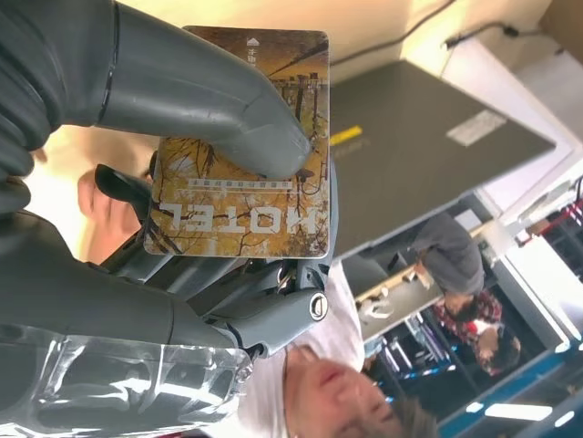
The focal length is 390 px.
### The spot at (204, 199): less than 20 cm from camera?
Yes

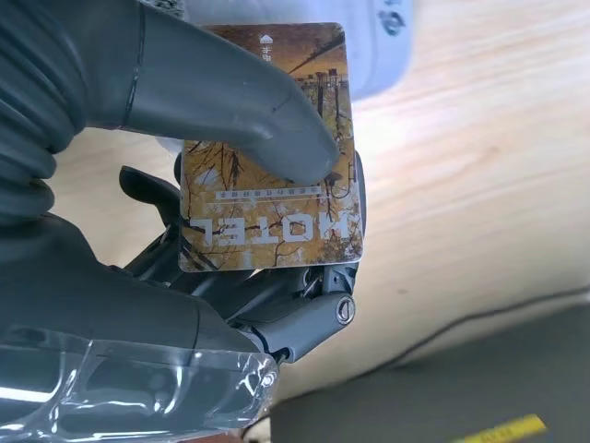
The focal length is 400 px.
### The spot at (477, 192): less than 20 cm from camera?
No

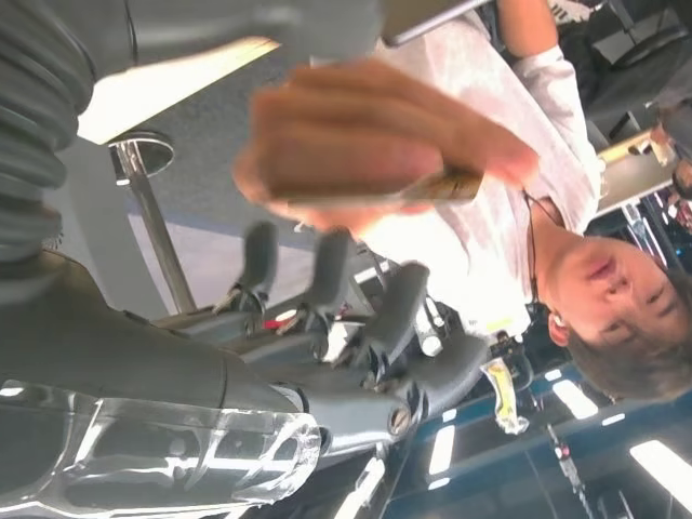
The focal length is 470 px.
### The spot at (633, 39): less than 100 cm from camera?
No

